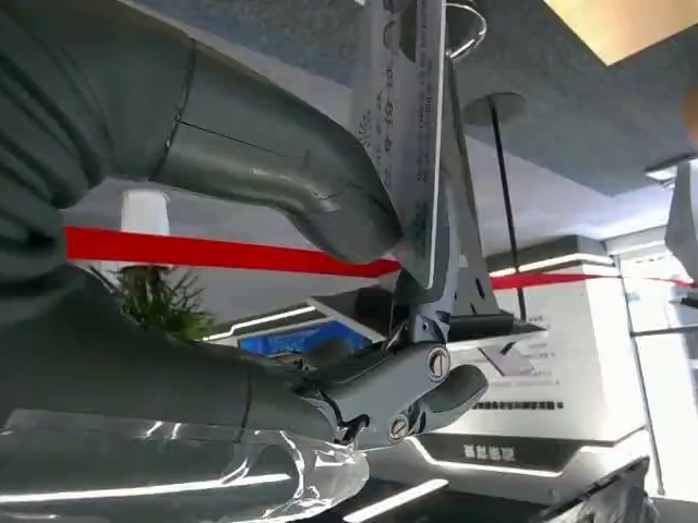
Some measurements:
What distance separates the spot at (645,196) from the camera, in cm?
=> 358.2 cm.
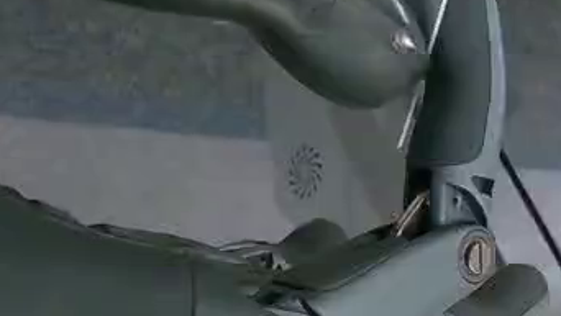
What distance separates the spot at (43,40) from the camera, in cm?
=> 146.7 cm.
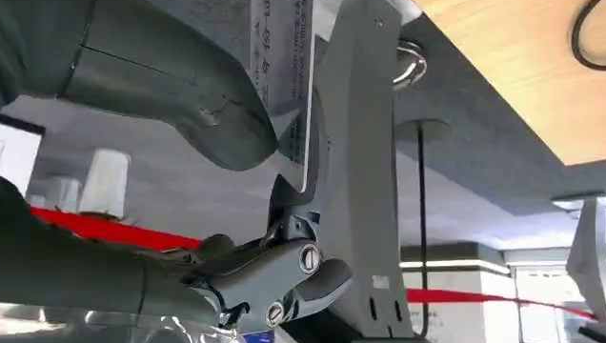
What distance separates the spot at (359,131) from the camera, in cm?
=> 110.8 cm.
